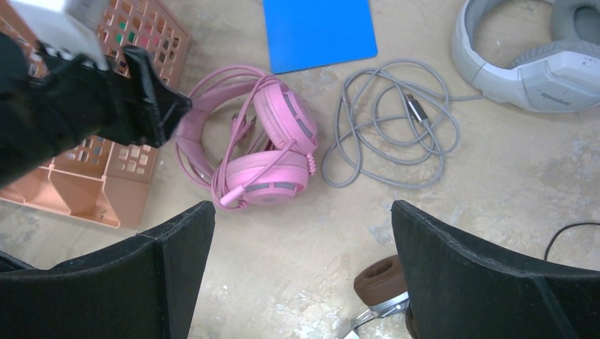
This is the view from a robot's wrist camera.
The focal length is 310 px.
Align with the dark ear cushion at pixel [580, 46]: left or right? right
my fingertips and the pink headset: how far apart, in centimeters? 19.8 centimetres
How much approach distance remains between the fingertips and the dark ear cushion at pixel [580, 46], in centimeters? 22.9 centimetres
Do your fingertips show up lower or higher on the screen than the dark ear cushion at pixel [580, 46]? lower
